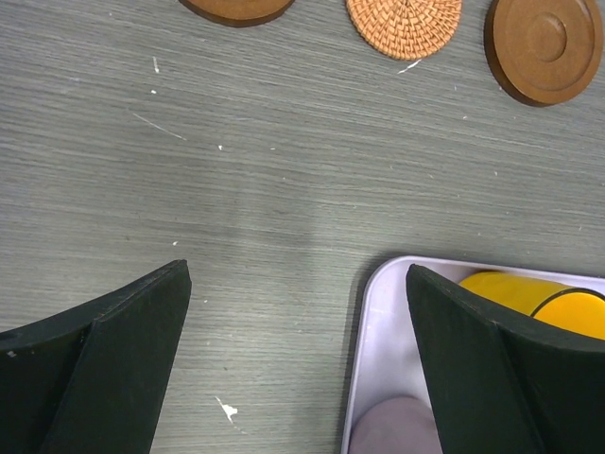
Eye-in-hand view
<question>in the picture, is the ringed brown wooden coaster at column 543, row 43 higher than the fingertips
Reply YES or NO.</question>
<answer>YES.</answer>
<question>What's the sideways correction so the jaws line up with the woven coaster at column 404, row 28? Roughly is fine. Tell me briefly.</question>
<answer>8 centimetres right to line up with the woven coaster at column 404, row 28.</answer>
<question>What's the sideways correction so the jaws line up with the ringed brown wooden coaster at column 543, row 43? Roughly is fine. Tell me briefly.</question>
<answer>20 centimetres right to line up with the ringed brown wooden coaster at column 543, row 43.</answer>
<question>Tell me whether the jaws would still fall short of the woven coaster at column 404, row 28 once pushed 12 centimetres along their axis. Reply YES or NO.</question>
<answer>YES</answer>
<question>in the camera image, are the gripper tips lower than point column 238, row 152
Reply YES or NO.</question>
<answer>YES.</answer>
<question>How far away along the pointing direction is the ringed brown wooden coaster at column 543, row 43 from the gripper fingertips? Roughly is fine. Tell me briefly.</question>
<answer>Something like 23 centimetres.</answer>
